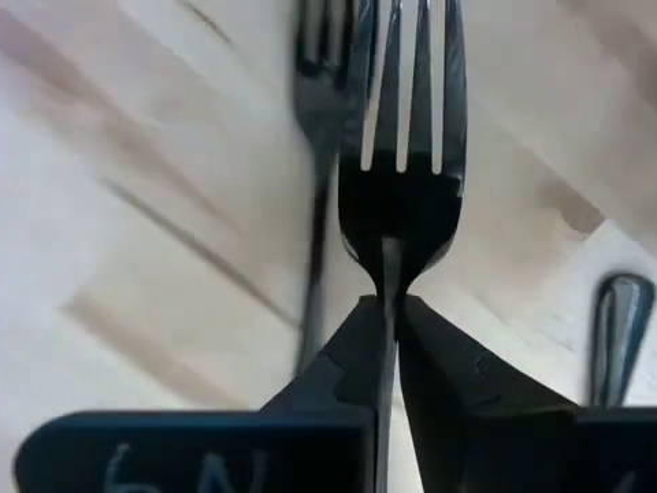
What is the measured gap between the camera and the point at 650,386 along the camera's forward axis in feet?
0.46

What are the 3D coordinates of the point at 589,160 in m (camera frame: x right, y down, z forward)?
(0.077, -0.025, 0.126)

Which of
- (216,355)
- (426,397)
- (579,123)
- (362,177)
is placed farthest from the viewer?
(216,355)

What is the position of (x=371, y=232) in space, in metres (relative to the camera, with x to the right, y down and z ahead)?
(0.010, -0.003, 0.105)

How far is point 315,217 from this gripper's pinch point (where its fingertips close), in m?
0.04

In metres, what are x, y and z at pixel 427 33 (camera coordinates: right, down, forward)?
(0.025, -0.053, 0.110)

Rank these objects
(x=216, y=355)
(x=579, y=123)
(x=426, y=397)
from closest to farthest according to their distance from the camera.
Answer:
(x=426, y=397), (x=579, y=123), (x=216, y=355)

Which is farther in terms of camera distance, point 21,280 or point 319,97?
point 21,280

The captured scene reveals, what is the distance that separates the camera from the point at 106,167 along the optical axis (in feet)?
0.46

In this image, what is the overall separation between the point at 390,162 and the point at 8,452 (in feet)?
0.55

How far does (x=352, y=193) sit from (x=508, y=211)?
0.06m

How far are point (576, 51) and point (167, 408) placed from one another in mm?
173

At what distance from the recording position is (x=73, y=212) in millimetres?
143

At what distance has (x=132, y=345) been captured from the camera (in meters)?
0.15

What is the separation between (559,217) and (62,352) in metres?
0.17

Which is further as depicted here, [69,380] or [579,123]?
[69,380]

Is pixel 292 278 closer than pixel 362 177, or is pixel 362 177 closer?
pixel 362 177

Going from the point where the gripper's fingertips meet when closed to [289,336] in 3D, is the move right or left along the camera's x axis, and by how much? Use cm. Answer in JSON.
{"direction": "left", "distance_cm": 3.0}

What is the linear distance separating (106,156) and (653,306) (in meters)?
0.18

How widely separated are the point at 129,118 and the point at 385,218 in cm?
8.5

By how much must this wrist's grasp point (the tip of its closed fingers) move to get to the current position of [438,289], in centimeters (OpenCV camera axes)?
(1.7, -0.4, 2.9)

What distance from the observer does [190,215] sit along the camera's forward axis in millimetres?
140

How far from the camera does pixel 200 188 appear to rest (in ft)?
0.45

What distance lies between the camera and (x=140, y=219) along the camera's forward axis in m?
0.14

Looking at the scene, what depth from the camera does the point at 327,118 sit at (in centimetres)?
13.0

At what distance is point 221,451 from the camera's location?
3.5 cm

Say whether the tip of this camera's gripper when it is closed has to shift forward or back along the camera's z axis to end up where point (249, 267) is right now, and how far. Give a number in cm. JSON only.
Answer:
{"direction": "forward", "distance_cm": 3.3}
